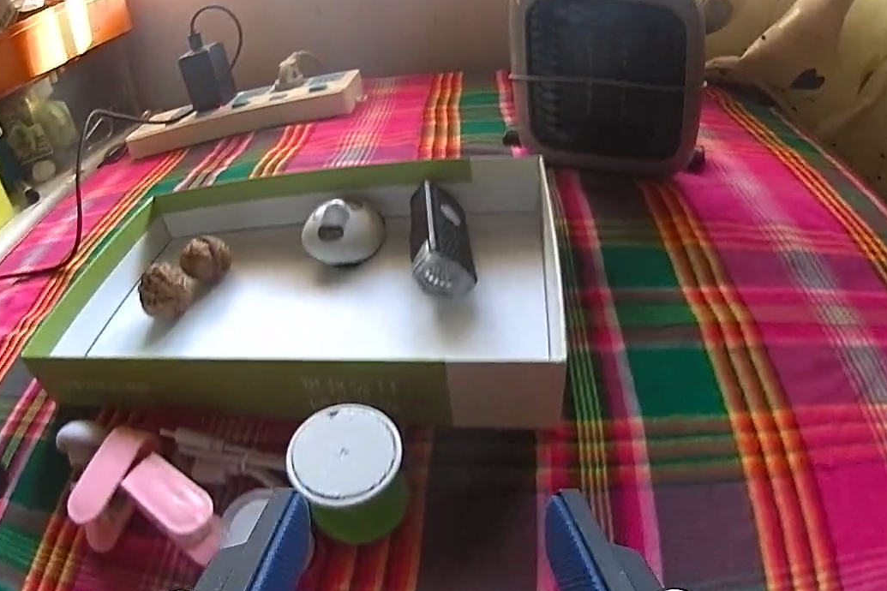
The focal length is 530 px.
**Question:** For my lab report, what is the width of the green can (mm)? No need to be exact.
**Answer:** 32 mm or so.

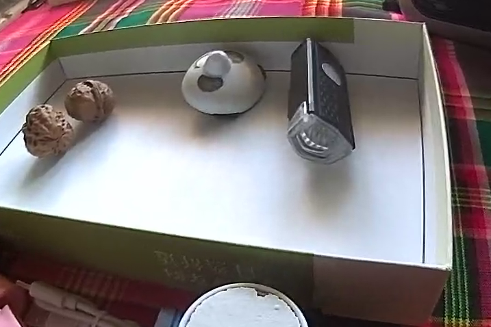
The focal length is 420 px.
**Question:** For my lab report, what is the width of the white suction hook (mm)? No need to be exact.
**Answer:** 43 mm or so.

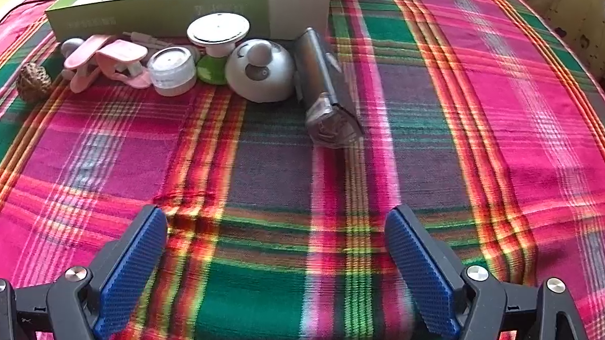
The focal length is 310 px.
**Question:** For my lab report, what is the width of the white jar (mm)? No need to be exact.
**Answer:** 27 mm or so.

